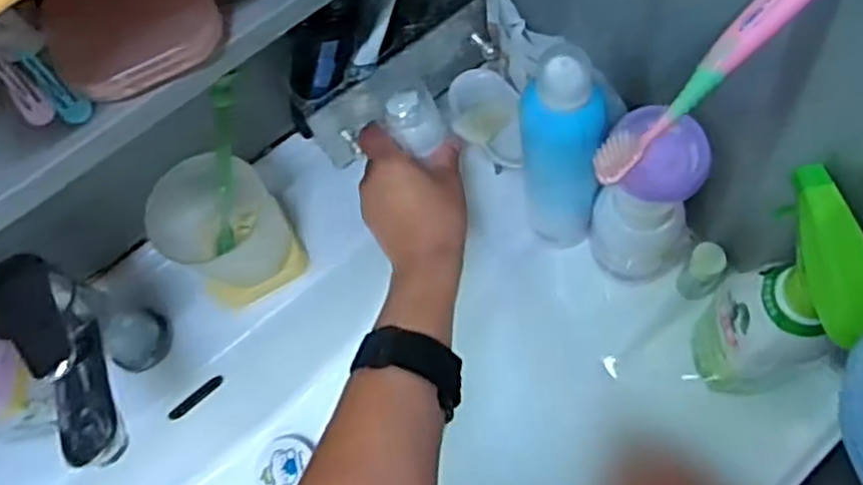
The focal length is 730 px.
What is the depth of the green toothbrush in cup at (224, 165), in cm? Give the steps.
Endpoints: (221, 78), (224, 254)
Real size ≈ 13.3 cm
Size in the image = √((224 - 221)² + (254 - 78)²) = 176 px
Depth = focal length · real size / size in the image = 730 · 13.3 / 176 = 55.2 cm
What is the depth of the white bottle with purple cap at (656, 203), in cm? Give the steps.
Endpoints: (660, 107), (623, 280)
Real size ≈ 12.9 cm
Size in the image = √((660 - 623)² + (280 - 107)²) = 177 px
Depth = focal length · real size / size in the image = 730 · 12.9 / 177 = 53.2 cm
